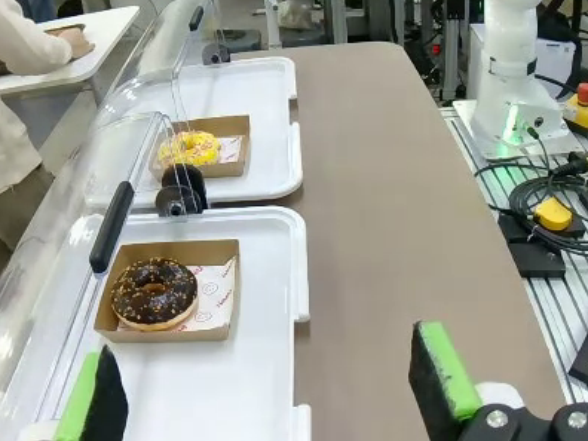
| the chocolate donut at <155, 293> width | 0.091 metres |
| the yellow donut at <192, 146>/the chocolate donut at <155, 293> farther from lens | The yellow donut |
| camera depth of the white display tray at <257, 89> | 0.949 metres |
